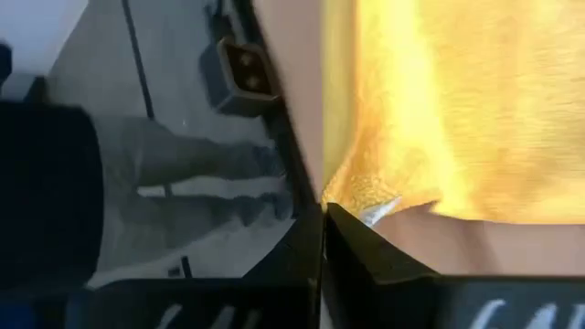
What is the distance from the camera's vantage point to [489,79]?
147mm

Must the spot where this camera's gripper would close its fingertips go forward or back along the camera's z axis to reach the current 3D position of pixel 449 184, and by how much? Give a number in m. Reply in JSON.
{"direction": "forward", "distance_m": 0.050}

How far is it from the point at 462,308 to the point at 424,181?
0.444 ft

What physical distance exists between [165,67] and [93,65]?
0.96 metres

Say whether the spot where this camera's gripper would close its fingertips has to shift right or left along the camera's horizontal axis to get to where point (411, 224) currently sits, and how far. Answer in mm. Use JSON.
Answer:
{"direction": "right", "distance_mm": 57}

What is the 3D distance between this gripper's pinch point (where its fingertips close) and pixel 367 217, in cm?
6.0

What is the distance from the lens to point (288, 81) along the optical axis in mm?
226

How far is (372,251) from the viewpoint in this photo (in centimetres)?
6.9

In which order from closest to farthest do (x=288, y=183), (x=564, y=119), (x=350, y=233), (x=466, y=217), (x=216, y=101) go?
1. (x=350, y=233)
2. (x=564, y=119)
3. (x=466, y=217)
4. (x=216, y=101)
5. (x=288, y=183)

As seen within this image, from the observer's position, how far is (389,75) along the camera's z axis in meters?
0.17

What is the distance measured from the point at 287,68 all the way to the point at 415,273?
0.20 meters

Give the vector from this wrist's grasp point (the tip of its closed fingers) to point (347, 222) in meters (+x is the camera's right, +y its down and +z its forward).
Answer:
(0.004, -0.002, -0.023)

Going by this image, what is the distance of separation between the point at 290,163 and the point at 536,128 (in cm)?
14.9

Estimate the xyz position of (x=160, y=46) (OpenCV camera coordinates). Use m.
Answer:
(-0.813, -0.700, 1.725)

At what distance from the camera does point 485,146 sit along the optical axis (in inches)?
5.91

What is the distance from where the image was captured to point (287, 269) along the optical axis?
6.1cm

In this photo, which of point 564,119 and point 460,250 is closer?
point 564,119

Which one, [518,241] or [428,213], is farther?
[428,213]

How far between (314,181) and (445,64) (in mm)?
110

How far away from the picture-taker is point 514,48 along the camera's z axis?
0.463 ft

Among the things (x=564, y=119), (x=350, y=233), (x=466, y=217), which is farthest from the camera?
(x=466, y=217)

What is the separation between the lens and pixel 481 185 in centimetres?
15.3

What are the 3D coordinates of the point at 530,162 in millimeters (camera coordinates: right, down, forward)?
(110, -2, 140)

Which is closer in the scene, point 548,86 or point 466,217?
point 548,86

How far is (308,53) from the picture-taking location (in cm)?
21.5

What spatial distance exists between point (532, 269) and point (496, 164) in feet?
0.18

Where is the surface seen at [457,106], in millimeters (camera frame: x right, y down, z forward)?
(84, -31, 156)
